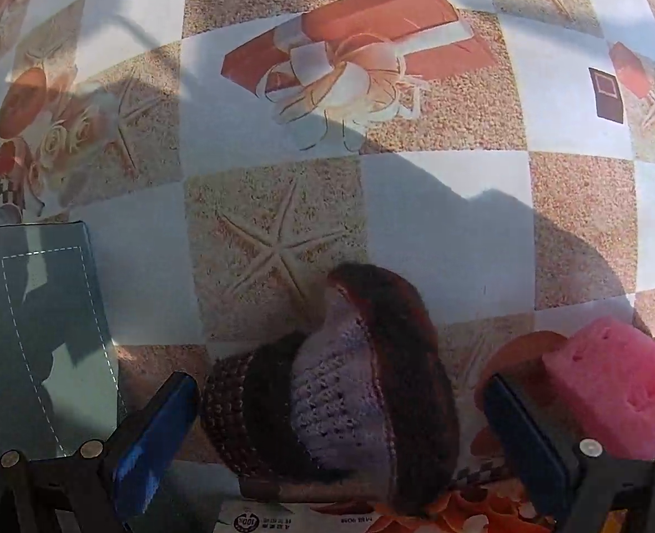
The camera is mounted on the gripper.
### please estimate depth for the spot at pixel (355,1)
Somewhere near 10.4cm.

### What's the straight distance from the table seen at (433,188) over to the spot at pixel (568,306)?
Somewhere around 7.8cm.

### Say how far the spot at pixel (355,1) is from the spot at pixel (69,368).
roughly 17.9cm

### In this image, which is closer: the spot at pixel (301,487) or the table seen at (433,188)?
The table seen at (433,188), I think.

### the depth at the spot at pixel (568,306)?
Around 11.7cm.

### Quick one: the spot at pixel (173,106) or the spot at pixel (507,378), which is farther out from the camera?
It would be the spot at pixel (173,106).

